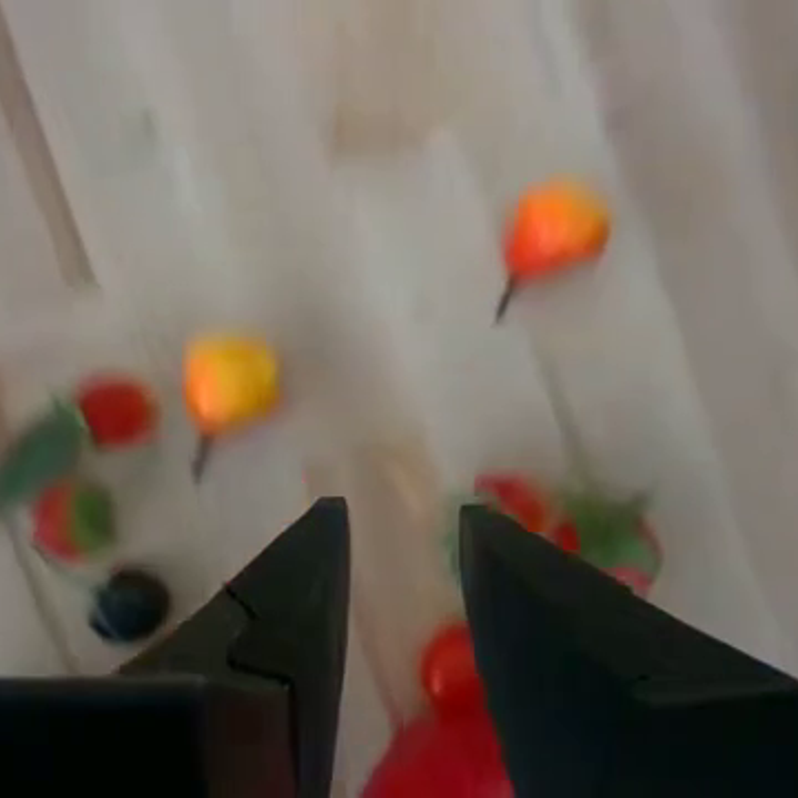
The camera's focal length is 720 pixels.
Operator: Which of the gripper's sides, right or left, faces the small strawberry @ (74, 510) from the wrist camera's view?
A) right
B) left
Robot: B)
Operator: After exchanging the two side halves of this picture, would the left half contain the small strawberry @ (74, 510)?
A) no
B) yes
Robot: A)
